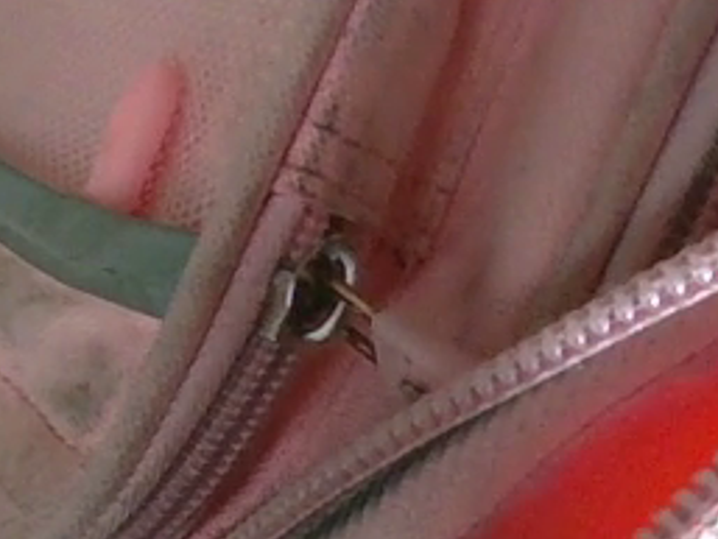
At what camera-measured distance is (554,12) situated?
115 mm

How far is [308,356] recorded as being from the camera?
117 millimetres

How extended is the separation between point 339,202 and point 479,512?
40mm

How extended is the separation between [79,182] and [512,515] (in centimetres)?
8.4

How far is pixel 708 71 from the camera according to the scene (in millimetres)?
105

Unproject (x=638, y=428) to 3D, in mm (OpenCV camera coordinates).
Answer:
(22, 13, 86)

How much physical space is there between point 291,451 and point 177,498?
1.4cm

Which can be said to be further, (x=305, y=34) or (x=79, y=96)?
(x=79, y=96)

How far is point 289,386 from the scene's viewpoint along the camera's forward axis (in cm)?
11.7

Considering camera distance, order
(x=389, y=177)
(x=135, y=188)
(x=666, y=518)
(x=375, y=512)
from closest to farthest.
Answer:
(x=666, y=518), (x=375, y=512), (x=389, y=177), (x=135, y=188)

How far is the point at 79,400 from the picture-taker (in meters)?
0.133

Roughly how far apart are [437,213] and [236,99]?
0.029 meters

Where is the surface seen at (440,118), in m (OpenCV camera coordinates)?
(0.009, -0.016, 0.119)

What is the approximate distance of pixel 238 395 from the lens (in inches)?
4.61

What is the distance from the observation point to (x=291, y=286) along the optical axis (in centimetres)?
11.6

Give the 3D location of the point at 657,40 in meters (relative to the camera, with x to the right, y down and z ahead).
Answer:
(0.028, -0.021, 0.107)

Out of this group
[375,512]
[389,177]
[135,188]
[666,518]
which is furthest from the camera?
[135,188]

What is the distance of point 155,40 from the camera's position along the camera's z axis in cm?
14.5

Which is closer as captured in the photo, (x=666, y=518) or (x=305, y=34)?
(x=666, y=518)

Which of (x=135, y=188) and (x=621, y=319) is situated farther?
(x=135, y=188)

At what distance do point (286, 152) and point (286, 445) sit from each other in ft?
0.103

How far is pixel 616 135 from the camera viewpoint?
0.354 feet
